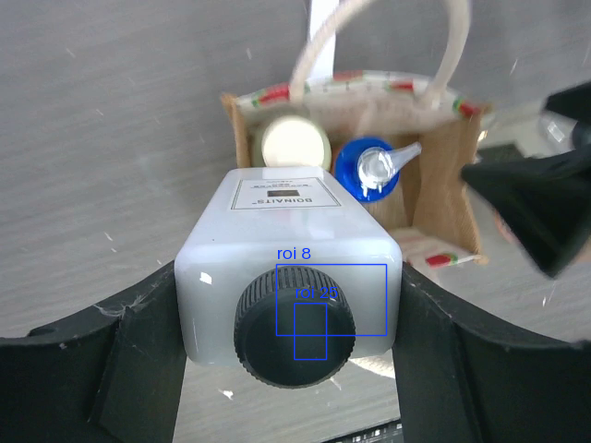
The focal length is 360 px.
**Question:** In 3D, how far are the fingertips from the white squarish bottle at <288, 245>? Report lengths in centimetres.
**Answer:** 4.0 centimeters

